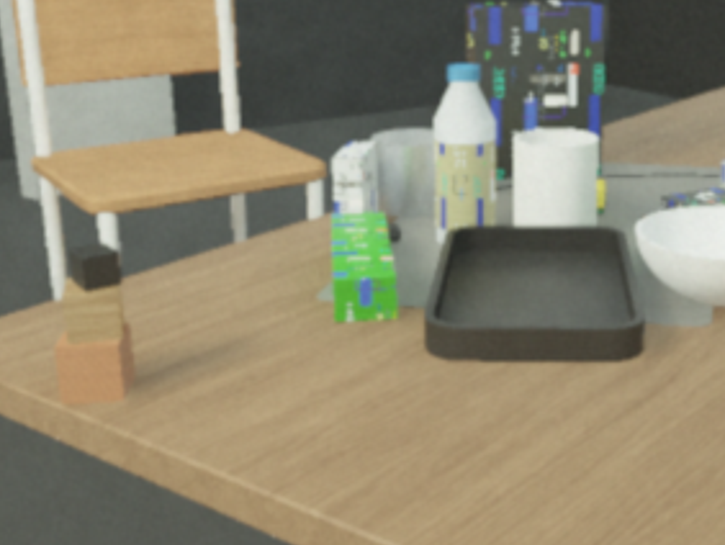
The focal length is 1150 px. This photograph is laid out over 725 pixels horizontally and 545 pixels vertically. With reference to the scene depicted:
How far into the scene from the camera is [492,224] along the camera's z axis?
3.625 feet

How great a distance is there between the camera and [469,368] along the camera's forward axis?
0.849m

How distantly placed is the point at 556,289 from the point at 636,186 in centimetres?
39.0

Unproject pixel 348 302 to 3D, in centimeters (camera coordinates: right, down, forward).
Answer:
(-1.1, 2.4, 94.5)

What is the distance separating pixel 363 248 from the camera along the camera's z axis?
1.015m

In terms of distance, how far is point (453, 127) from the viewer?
3.597 feet

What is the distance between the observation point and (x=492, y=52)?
4.380 ft

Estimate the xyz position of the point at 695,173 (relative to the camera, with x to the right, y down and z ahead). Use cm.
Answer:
(41.2, -12.3, 138.2)

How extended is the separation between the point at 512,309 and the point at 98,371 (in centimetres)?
33.4

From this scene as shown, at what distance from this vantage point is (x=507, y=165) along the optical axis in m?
1.380

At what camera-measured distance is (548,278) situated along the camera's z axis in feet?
3.352

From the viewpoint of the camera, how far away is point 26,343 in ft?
3.090

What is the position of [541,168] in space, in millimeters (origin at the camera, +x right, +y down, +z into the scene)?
(171, -100, 1083)

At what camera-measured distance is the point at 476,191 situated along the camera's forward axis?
43.90 inches
